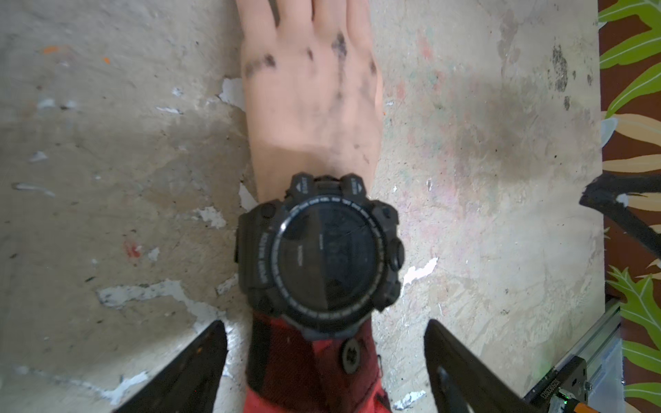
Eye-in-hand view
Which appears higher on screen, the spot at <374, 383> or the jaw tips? The jaw tips
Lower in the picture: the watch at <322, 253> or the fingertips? The fingertips
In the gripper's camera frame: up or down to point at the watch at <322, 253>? Up
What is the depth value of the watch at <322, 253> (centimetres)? 8.1 centimetres
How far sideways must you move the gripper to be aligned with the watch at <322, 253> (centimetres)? Left: 0.2 centimetres
